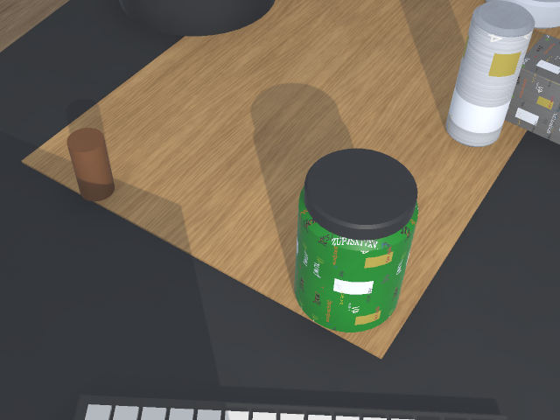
Prompt: Check which of the jar at [353, 238] and the cylinder at [91, 164] is farther from the camera. Answer in a sentence.
Response: That's the cylinder.

Prompt: What's the range from the camera to the can at [488, 72] (centimeters)? Answer in a sentence.
Response: It's 63.6 cm away.

Prompt: Is it more than 30 cm from the camera to the spot at pixel [463, 180]? True or false?
Response: true

